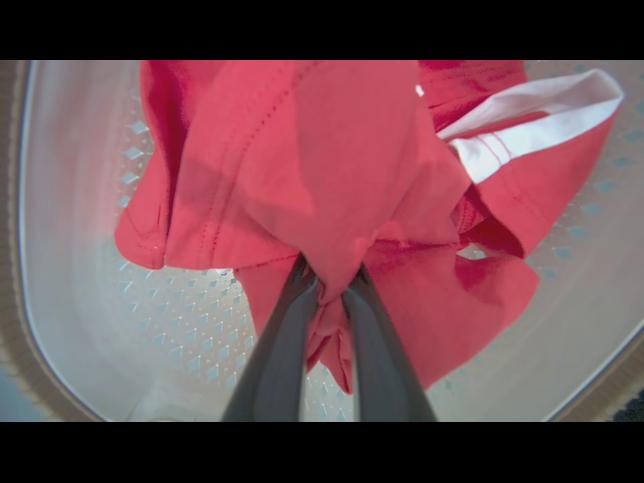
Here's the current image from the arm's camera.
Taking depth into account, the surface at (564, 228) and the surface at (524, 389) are 96 millimetres apart.
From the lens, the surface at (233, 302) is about 184 millimetres away.
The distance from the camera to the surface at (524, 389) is 125 millimetres.
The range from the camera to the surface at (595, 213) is 129 millimetres.
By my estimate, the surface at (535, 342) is 134 millimetres from the camera.
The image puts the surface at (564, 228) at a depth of 142 millimetres.
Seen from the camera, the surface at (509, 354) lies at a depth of 142 millimetres.
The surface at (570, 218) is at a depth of 140 millimetres.
